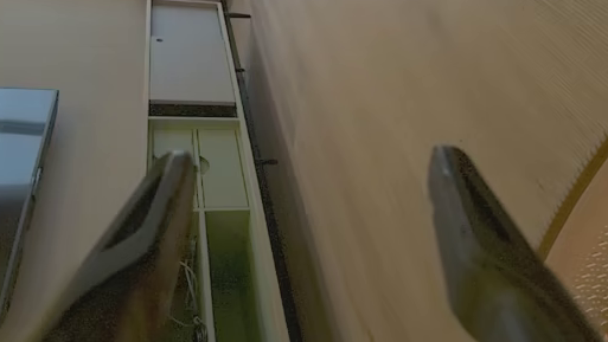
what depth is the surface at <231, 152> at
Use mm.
Roughly 1988 mm.
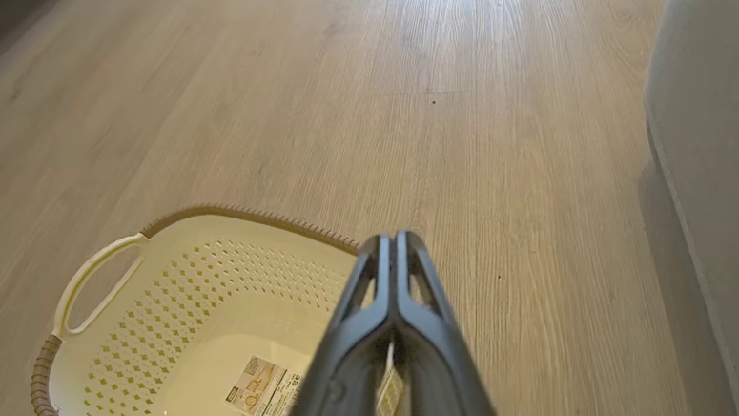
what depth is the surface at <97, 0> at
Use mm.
Roughly 1299 mm.
